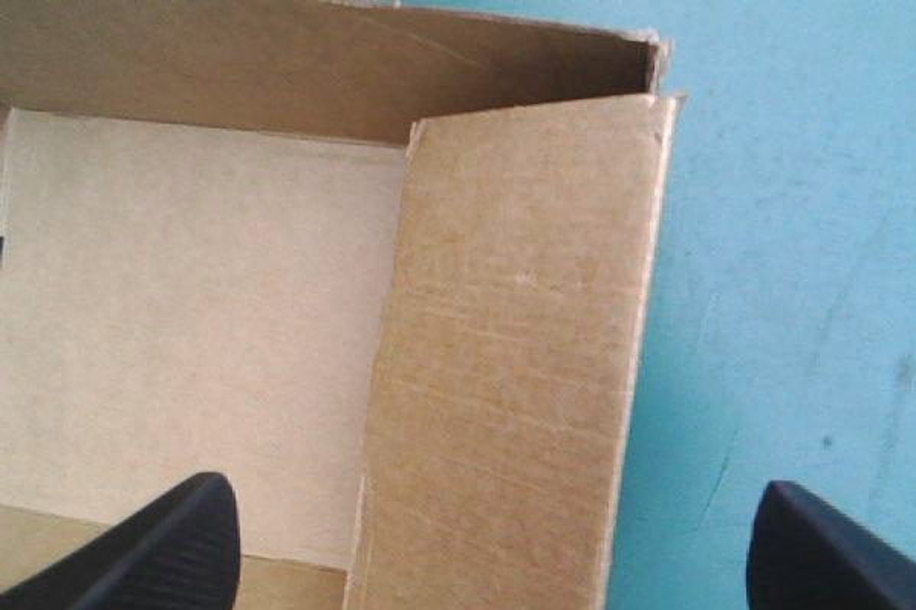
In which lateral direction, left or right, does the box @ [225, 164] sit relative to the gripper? left
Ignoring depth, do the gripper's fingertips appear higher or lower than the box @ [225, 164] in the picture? Lower.
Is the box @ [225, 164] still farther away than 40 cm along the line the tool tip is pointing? No.
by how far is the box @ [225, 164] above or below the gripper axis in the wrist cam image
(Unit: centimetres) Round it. 3 up
